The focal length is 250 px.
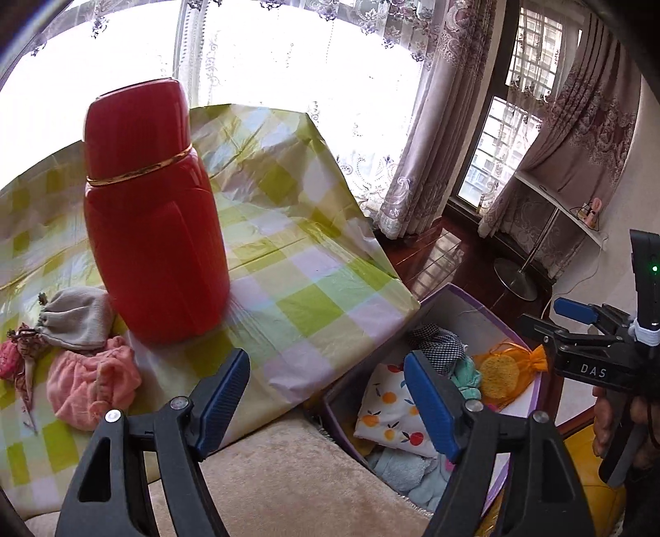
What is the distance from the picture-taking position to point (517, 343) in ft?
1.105

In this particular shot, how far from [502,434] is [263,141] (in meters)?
0.478

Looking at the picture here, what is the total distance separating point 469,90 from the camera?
30.91 inches

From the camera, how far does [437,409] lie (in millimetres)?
75

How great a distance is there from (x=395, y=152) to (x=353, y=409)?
4.063ft

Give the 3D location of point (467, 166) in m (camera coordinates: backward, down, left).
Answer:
(-1.703, -0.984, -1.187)

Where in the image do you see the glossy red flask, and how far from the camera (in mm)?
(152,215), 136 mm

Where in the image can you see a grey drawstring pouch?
[78,317]

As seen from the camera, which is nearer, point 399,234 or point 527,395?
point 527,395

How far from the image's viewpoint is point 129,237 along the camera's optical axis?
135 mm

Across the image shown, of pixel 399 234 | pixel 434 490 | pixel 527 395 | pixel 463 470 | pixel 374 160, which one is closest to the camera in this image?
pixel 463 470

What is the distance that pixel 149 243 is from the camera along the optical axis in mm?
143

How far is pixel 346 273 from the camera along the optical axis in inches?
13.09

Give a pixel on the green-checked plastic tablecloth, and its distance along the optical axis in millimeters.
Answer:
(289,264), 329 millimeters

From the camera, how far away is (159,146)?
0.125 m

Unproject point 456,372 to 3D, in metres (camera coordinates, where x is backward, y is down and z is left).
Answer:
(-0.361, 0.144, -0.217)

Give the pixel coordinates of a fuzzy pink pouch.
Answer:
(93, 384)

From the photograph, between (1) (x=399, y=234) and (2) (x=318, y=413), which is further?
(1) (x=399, y=234)

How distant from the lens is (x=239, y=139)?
431mm

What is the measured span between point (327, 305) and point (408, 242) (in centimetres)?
144.3

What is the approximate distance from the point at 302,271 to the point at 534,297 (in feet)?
6.176
